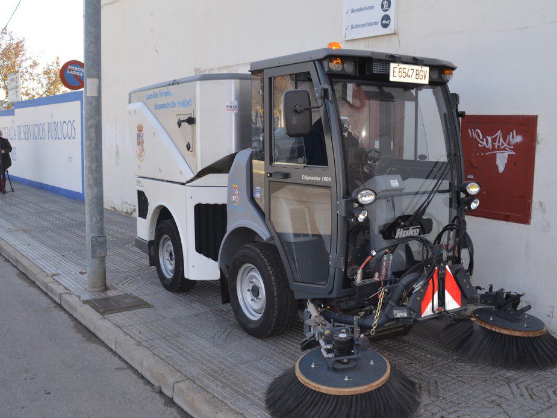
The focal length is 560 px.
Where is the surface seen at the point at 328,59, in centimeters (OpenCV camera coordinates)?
(38, -112, 418)

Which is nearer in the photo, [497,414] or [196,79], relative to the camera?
[497,414]

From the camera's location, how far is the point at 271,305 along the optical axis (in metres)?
4.92

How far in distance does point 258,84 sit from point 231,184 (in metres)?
1.07

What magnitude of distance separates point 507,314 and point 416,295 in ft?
3.79

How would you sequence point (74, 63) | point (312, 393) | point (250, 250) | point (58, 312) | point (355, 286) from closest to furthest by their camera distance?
point (312, 393) → point (355, 286) → point (250, 250) → point (58, 312) → point (74, 63)

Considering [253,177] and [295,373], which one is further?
[253,177]

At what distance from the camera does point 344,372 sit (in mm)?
3698

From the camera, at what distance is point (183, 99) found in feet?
20.0

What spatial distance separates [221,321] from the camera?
5785 millimetres

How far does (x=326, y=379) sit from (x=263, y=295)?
164 centimetres

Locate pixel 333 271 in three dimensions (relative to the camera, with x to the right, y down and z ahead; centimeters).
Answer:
(43, 48, 425)

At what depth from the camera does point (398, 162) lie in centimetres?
446

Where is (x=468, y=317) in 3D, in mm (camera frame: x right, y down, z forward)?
(1499, 856, 4304)

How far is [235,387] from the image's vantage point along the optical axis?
4222 millimetres

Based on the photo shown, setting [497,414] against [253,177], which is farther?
[253,177]

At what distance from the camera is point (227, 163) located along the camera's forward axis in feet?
19.8

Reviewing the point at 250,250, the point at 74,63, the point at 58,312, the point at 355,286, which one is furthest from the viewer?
the point at 74,63

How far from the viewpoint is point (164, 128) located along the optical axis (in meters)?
6.52

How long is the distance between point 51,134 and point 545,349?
1624cm

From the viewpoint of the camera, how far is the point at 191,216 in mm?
6140

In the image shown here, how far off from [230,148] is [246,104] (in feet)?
1.65

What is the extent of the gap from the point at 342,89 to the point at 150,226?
3743mm
